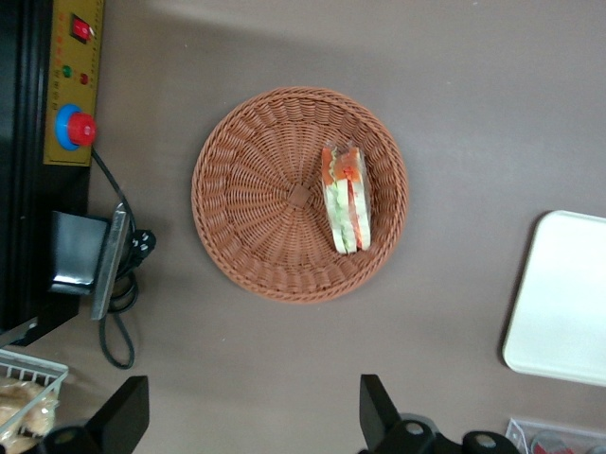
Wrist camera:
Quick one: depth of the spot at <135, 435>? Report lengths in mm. about 131 mm
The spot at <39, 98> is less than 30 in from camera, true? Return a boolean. true
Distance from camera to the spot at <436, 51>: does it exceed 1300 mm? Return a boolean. false
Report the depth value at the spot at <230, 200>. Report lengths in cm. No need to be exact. about 54 cm
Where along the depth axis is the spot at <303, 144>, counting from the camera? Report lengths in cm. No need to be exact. about 52 cm
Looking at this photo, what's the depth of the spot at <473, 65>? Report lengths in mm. about 527 mm
